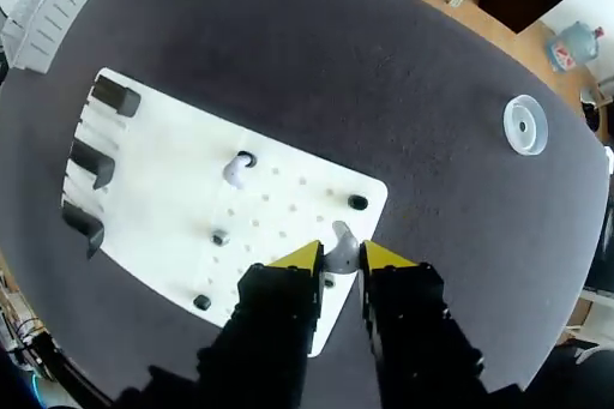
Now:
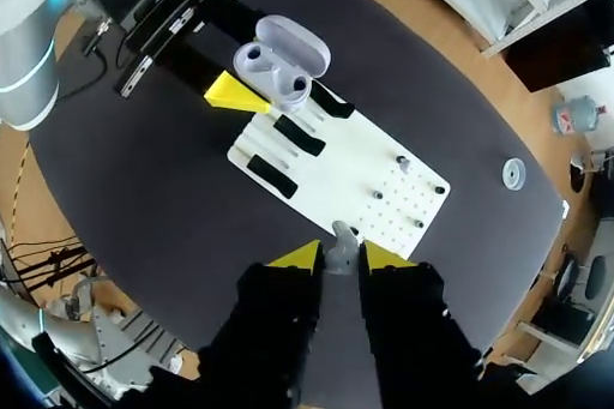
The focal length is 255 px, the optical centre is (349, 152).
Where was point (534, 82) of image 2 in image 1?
[516, 21]
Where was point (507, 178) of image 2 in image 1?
[516, 134]
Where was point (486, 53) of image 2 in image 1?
[454, 2]
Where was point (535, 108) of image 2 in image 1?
[528, 47]
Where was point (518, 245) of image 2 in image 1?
[558, 242]
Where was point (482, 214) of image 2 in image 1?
[480, 216]
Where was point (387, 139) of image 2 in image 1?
[217, 123]
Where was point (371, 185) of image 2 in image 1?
[202, 218]
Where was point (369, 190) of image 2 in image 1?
[203, 227]
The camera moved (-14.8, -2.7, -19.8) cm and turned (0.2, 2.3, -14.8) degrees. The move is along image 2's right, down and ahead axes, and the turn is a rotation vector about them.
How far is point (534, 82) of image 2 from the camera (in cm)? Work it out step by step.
Match in image 1: (516, 21)
Lens distortion: too large to triangulate
Depth by eye: about 134.7 cm
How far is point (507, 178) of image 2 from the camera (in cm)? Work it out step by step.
Match in image 1: (516, 134)
Lens distortion: too large to triangulate
Depth by eye: about 41.5 cm
